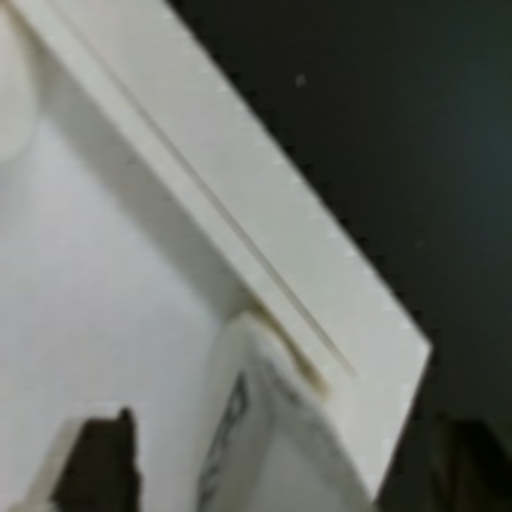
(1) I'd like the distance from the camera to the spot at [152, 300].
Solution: 139 millimeters.
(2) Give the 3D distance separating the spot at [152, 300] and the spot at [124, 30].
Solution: 56 millimeters.
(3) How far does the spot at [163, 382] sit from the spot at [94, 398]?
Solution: 26 millimeters.
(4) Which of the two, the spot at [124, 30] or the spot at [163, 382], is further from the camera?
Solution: The spot at [163, 382].
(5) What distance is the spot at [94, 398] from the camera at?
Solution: 139 millimeters.
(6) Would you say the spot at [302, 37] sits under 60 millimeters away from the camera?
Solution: No.
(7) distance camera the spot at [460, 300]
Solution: 157 millimeters.
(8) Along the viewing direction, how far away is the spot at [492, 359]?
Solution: 161 millimeters.
